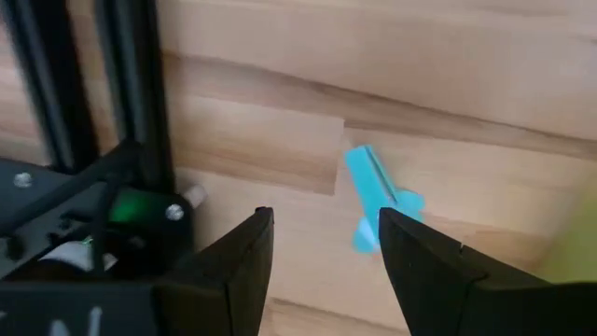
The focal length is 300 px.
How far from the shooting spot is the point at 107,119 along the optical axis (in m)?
0.176

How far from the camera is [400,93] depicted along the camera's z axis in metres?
0.145

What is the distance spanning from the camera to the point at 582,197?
0.145 metres

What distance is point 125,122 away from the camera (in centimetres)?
15.7

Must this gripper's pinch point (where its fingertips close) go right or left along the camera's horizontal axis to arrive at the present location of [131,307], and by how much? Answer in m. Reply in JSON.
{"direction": "left", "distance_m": 0.030}

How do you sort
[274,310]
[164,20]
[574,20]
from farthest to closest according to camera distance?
[274,310] > [164,20] > [574,20]

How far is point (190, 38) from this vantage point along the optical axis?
0.154 meters

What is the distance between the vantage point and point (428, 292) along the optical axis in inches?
2.83

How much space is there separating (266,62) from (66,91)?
112mm

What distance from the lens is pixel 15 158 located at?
0.642 ft

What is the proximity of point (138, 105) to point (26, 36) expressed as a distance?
6.1 centimetres

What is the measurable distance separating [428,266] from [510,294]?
2.4 centimetres

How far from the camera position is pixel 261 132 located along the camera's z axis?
0.167 metres

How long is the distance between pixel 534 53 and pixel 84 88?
0.227 meters

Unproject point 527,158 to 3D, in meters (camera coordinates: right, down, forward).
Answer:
(0.109, -0.006, 0.144)

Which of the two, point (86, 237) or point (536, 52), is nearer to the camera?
point (536, 52)

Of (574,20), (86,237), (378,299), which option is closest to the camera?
(574,20)

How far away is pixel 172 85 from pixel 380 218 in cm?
13.3

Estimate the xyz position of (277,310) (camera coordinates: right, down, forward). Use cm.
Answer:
(-1.7, 10.4, 22.4)

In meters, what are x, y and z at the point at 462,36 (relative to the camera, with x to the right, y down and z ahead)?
(0.070, -0.058, 0.130)

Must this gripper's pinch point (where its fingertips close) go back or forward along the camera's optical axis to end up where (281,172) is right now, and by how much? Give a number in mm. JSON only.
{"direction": "forward", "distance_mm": 66}

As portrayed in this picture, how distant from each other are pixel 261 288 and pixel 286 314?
155 millimetres

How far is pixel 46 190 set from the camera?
0.176 meters

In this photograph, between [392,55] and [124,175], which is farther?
[124,175]

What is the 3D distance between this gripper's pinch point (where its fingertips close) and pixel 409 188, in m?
0.072

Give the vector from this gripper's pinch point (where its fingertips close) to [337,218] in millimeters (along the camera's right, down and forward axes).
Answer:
(12, 10, 71)

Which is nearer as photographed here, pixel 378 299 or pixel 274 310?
pixel 378 299
